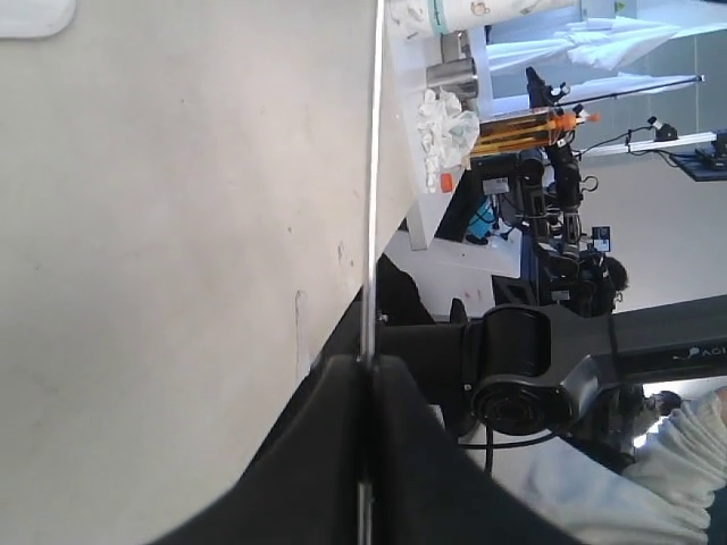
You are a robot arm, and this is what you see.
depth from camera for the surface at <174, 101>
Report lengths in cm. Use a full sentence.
Looking through the camera, the surface at <174, 101> is about 31.5 centimetres away.
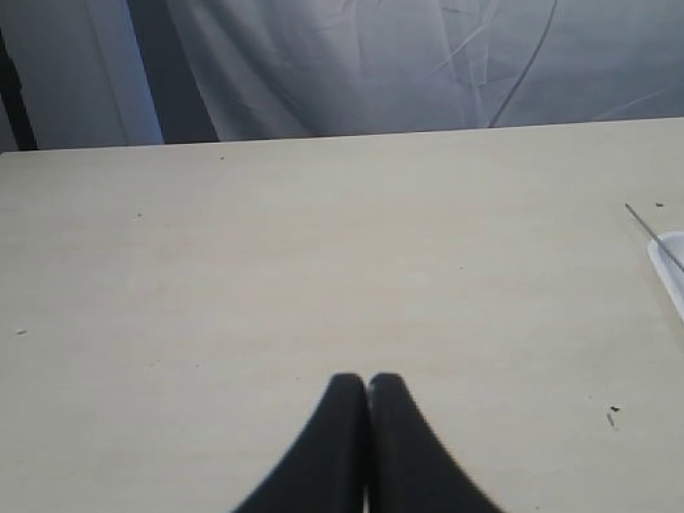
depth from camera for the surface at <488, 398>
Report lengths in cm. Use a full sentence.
Looking through the camera, the surface at <488, 398> is about 35.1 centimetres away.
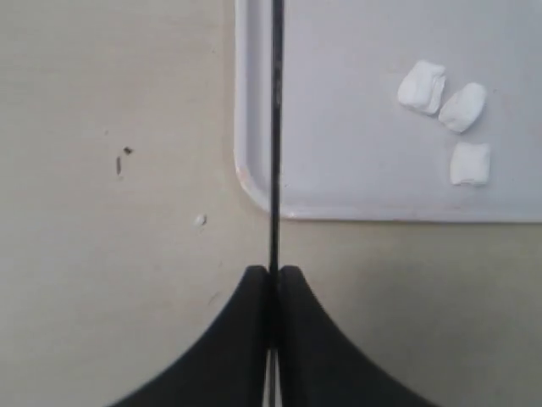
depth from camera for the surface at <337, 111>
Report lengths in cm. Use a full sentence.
Looking through the camera, the surface at <337, 111> is about 24.7 centimetres away.
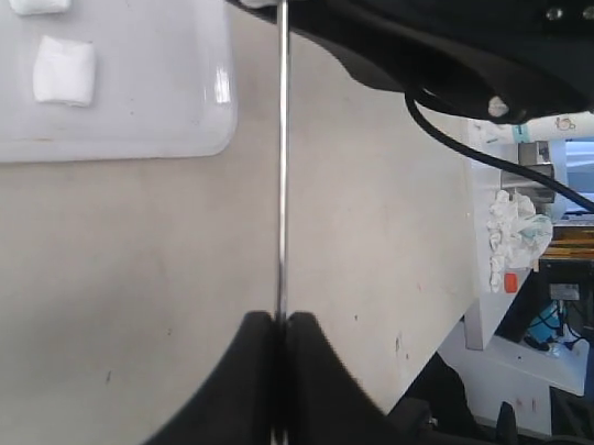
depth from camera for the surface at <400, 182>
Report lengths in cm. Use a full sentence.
Looking through the camera, the surface at <400, 182> is about 56.1 centimetres away.
